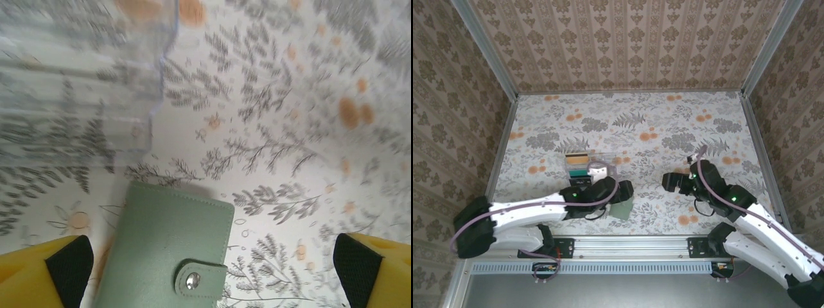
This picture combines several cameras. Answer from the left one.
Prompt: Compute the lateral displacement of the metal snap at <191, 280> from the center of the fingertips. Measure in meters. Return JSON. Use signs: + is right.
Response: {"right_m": -0.012}

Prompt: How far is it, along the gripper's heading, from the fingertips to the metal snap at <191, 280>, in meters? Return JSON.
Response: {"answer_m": 0.035}

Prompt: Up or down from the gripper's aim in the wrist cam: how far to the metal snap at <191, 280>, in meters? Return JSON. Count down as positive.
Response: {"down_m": 0.066}

